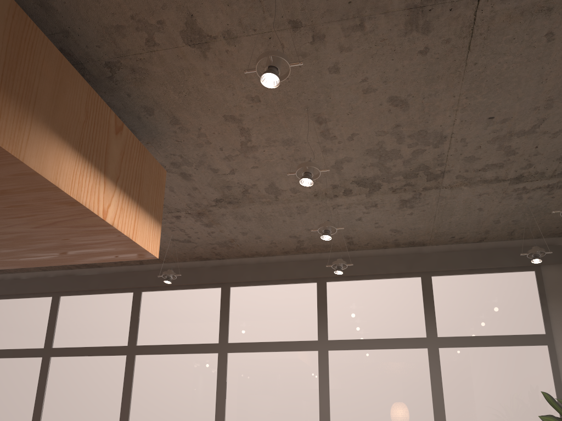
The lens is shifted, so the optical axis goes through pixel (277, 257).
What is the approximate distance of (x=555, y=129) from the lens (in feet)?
9.52

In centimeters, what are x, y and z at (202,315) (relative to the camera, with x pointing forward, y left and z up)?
(509, 79, -61)

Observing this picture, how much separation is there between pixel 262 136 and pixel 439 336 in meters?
2.65

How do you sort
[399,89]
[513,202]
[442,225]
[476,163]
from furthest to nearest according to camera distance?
[442,225]
[513,202]
[476,163]
[399,89]

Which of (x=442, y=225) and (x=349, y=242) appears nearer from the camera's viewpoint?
(x=442, y=225)

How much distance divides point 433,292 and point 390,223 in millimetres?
879

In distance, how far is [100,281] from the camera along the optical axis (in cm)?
544

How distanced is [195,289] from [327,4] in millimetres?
3625

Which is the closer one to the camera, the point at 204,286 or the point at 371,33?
the point at 371,33

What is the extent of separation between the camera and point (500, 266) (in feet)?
14.9

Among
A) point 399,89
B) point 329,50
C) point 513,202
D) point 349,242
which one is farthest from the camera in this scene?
point 349,242

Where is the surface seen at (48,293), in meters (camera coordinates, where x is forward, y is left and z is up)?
(5.59, 2.64, -0.41)

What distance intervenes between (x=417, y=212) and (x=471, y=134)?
115 centimetres

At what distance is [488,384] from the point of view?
4275mm

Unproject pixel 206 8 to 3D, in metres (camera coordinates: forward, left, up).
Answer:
(2.08, 0.30, 1.07)

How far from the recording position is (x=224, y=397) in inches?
187

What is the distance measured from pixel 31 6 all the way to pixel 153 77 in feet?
1.99

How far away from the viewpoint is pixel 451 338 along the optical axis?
14.6 feet

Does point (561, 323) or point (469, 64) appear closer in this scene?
point (469, 64)

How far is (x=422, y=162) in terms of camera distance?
129 inches

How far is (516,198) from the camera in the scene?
12.4ft

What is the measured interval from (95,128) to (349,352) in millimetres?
3198

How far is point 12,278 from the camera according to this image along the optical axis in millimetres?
5779
